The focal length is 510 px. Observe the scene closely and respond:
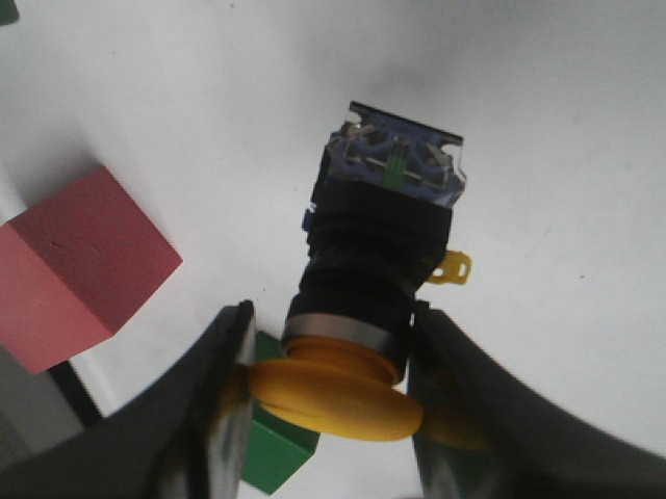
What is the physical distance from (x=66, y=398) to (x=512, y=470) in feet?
1.076

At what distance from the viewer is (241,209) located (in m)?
0.239

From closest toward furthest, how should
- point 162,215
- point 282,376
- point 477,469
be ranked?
point 477,469, point 282,376, point 162,215

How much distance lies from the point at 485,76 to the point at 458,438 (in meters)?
0.139

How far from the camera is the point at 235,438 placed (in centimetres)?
10.3

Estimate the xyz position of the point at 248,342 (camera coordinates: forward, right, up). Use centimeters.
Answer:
(11.6, -1.9, -2.6)

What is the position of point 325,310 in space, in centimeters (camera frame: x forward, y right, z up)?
(10.6, -0.2, -1.8)

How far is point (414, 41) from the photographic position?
18.6 cm

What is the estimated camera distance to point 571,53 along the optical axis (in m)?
0.176

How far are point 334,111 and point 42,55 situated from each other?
5.33 inches

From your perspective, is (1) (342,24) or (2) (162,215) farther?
(2) (162,215)

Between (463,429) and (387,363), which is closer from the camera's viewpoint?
(463,429)

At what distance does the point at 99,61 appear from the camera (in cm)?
22.3

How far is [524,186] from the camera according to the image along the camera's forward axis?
20.1 cm

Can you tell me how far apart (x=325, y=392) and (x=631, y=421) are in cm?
21.5

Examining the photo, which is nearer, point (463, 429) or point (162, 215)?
point (463, 429)

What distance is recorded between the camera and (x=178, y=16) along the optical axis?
0.672 ft

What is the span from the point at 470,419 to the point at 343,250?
47mm

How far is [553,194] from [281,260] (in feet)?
0.407

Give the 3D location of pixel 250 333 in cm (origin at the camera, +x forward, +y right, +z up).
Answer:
(11.9, -2.0, -2.5)

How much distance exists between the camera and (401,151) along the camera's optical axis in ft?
0.413

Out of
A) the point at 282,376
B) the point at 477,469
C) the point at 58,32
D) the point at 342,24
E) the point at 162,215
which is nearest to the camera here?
the point at 477,469

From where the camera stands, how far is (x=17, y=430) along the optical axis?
27.9 cm
